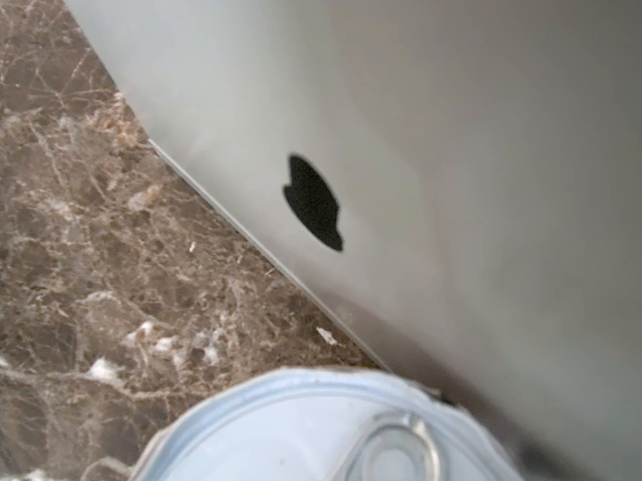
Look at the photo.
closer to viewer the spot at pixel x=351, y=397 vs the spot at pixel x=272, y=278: spot at pixel x=351, y=397
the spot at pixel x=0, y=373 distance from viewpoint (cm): 12.4
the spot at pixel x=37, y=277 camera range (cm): 13.4
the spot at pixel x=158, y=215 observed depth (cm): 14.2
